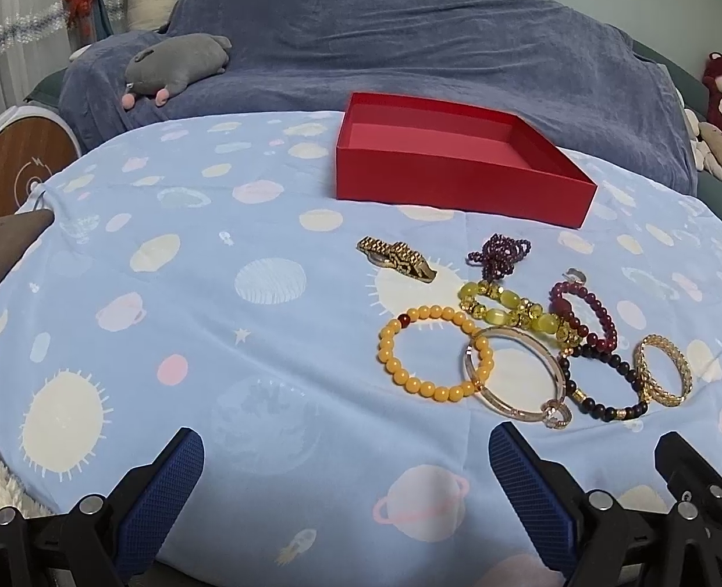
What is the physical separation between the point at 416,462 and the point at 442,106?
1.527 ft

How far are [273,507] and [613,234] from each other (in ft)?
1.27

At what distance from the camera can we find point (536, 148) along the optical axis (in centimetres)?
39.2

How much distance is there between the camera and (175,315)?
19.7 cm

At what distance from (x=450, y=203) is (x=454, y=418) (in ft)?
0.65

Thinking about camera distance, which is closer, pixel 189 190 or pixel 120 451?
pixel 120 451

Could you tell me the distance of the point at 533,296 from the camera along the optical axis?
22.7 cm

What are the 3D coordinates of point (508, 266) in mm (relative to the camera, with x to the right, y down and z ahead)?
(103, -20, 236)

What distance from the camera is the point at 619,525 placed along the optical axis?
0.167 feet

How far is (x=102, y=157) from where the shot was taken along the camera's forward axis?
430 millimetres

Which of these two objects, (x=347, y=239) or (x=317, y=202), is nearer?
(x=347, y=239)

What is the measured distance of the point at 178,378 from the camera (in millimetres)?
166

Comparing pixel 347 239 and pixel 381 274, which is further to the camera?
pixel 347 239

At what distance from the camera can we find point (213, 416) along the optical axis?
0.502ft

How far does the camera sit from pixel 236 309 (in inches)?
8.03

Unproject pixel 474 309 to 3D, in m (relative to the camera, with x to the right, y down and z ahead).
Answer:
(0.069, 0.009, 0.211)

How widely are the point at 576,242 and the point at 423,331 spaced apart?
0.653 feet

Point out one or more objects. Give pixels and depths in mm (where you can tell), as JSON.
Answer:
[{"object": "open red box", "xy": [459, 178], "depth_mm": 282}, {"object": "gold cuff", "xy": [662, 396]}, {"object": "blue planet-print cloth", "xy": [227, 305], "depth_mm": 206}, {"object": "orange bead bracelet", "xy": [404, 378]}, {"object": "rose-gold bangle", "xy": [547, 410]}, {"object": "gold watch band", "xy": [394, 256]}]
